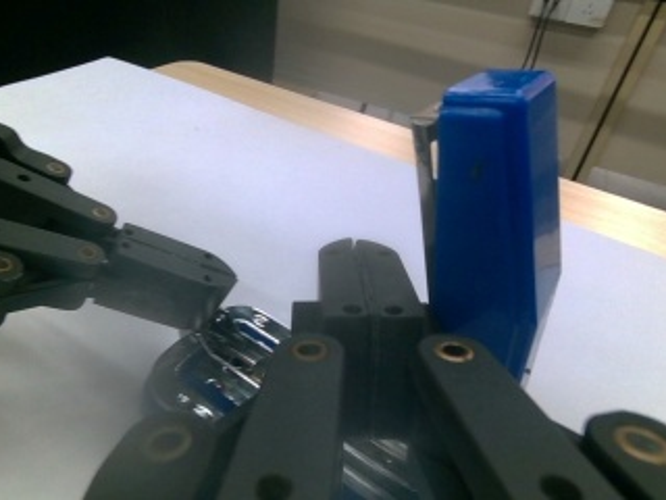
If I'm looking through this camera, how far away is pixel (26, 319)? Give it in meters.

approx. 0.19 m

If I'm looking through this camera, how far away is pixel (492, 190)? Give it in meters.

approx. 0.08 m

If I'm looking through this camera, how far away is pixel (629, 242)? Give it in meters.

approx. 0.31 m

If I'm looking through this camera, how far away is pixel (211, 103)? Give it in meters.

approx. 0.38 m

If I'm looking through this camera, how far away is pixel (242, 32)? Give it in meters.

approx. 1.07 m

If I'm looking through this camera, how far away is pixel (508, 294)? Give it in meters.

approx. 0.08 m

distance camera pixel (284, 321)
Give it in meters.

approx. 0.20 m

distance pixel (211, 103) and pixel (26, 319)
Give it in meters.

approx. 0.24 m

